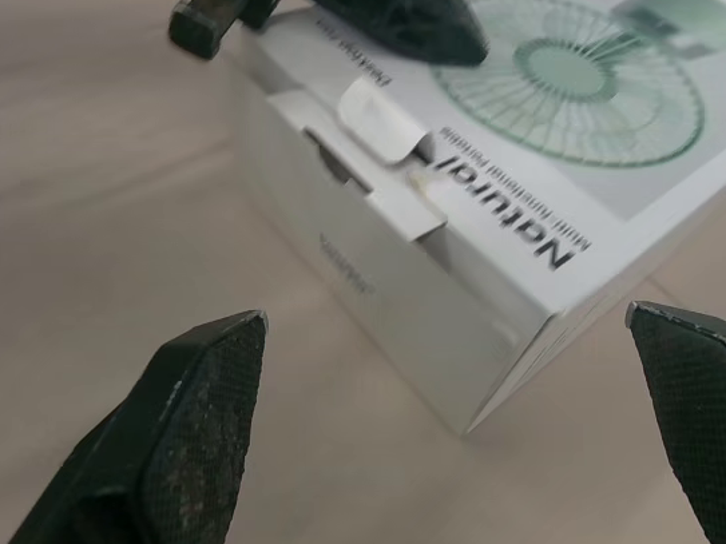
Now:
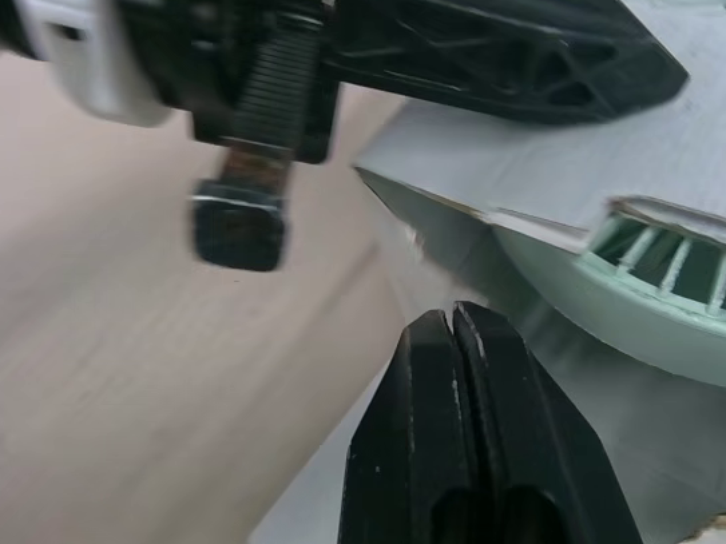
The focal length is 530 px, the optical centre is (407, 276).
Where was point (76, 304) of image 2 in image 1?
[8, 82]
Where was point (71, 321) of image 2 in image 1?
out of view
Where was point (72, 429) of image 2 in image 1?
out of view
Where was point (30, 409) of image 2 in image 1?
out of view
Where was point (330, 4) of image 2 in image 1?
out of view
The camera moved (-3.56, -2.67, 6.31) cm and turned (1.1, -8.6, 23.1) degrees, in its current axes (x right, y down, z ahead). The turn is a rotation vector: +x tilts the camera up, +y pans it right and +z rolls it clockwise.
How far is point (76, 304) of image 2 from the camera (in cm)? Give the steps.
Match in image 1: (8, 82)
Lens distortion: small
With the camera's turn undone = (8, 82) rotated by (-1.1, 8.6, -23.1) degrees = (84, 251)
Disparity in y = 251 - 304 = -53 px
Pixels from centre = 251 - 276 = -25 px
Depth = (focal length * move down - pixels from centre * move ahead) / disparity = (530 * (-2.67) - (-25) * 6.31) / (-53) = (-1415.1 - (-157.75)) / (-53) = -1257.35 / (-53) = 23.7 cm
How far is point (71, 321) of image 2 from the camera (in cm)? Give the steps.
Match in image 1: out of view, so can't triangulate
Depth ≈ 22.7 cm
